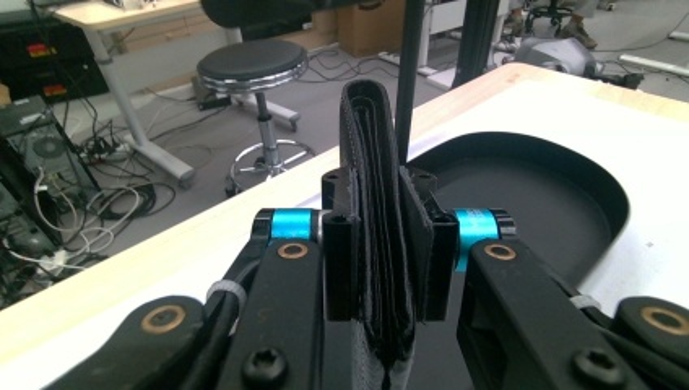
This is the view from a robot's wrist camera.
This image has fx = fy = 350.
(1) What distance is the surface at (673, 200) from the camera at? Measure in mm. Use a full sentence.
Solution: The camera is separated from the surface at (673, 200) by 301 millimetres.
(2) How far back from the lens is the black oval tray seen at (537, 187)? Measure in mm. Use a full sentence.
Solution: In camera coordinates, the black oval tray seen at (537, 187) has a depth of 321 millimetres.
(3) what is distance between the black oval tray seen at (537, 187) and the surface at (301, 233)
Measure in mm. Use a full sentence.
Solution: The estimated distance from the surface at (301, 233) to the black oval tray seen at (537, 187) is 299 millimetres.
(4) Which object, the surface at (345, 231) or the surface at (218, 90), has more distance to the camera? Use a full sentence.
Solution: Of the surface at (345, 231) and the surface at (218, 90), the one with the larger depth is the surface at (218, 90).
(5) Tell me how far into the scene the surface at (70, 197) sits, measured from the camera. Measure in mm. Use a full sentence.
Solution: Measured from the camera, the surface at (70, 197) is 1254 millimetres away.
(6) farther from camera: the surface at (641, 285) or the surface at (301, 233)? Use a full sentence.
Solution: Given the surface at (641, 285) and the surface at (301, 233), the farther one from the lens is the surface at (641, 285).
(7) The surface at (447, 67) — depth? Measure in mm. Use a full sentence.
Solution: Relative to the camera, the surface at (447, 67) sits at a depth of 2250 millimetres.
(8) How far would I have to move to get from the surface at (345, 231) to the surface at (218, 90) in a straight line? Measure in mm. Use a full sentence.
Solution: The 3D distance between the surface at (345, 231) and the surface at (218, 90) comes to 959 millimetres.
